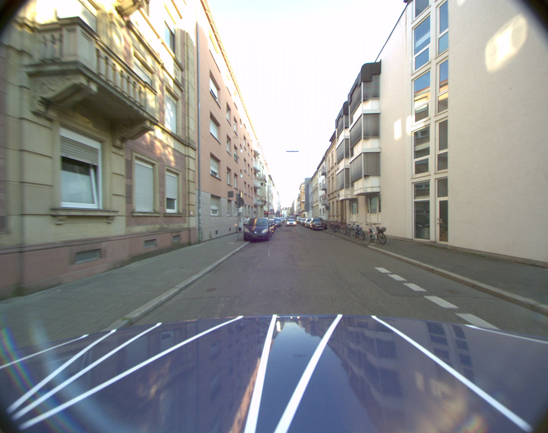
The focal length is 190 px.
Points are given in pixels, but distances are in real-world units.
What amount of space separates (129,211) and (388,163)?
1450 centimetres

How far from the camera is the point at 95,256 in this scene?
16.3 feet

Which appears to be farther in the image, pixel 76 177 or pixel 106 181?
pixel 76 177

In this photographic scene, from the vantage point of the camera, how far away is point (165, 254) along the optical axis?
781cm

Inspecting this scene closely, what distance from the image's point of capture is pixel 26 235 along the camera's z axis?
3.67m

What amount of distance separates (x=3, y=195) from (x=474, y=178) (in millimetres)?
12698

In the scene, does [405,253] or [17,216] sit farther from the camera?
[405,253]

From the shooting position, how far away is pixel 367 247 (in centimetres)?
1038

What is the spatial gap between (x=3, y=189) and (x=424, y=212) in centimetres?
1661

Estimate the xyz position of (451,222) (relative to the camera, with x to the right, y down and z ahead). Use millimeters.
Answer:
(7358, 147, 8016)

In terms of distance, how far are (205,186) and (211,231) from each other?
9.69ft

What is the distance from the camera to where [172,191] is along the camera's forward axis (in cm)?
887

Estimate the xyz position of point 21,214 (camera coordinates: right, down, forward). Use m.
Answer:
(-4.74, -0.08, 3.60)

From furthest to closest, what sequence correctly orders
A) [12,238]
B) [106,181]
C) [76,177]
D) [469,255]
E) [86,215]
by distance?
[469,255] → [76,177] → [106,181] → [86,215] → [12,238]

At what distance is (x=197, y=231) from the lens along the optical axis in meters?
10.7

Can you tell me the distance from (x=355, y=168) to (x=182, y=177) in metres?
13.1

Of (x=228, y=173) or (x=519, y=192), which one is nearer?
(x=519, y=192)

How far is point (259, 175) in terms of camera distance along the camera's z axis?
35.0 metres

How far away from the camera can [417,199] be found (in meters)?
10.7

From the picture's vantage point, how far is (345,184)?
18.6m

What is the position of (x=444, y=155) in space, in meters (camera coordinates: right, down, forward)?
(8.64, -3.21, 9.80)

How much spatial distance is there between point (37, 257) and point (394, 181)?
15.3 m

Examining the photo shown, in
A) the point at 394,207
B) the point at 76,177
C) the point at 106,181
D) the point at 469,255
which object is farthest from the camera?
the point at 394,207
